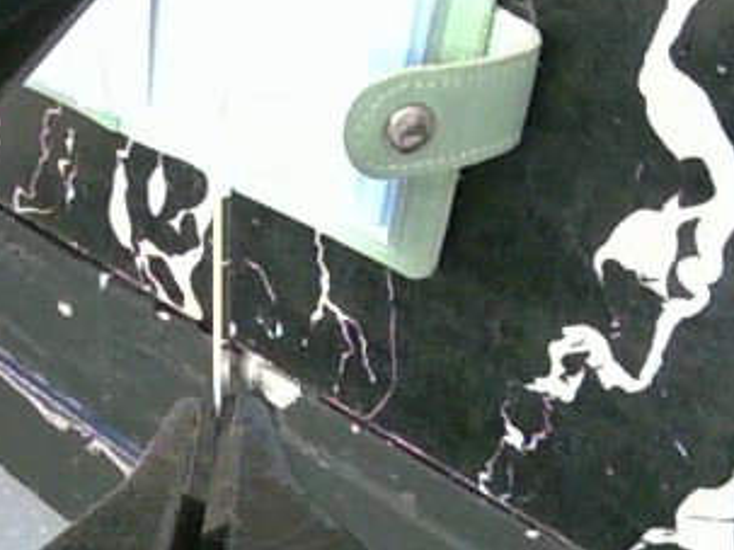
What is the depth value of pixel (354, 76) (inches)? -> 8.9
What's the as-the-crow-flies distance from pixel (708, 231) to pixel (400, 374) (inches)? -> 3.5
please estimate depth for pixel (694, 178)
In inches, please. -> 7.8
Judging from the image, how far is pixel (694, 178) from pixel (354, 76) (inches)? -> 2.8
